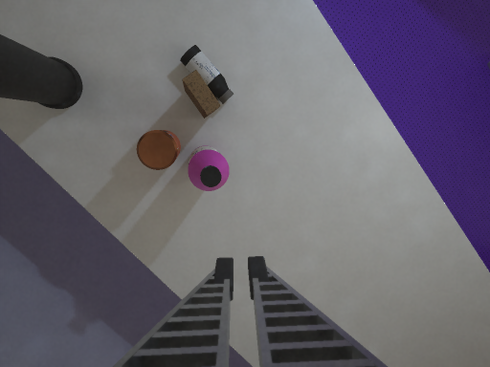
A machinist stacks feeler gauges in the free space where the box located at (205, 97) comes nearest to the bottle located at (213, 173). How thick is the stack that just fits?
55 mm.
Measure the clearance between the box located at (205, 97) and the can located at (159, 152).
66 mm.
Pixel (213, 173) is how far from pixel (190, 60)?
253 mm.
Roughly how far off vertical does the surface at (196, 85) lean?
90 degrees.
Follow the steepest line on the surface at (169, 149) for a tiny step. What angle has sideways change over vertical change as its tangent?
88 degrees.
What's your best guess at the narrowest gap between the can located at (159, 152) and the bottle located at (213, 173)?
22 mm.
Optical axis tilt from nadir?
14 degrees.
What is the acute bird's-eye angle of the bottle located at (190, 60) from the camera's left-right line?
48 degrees.
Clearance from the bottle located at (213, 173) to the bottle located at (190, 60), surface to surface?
88 mm.
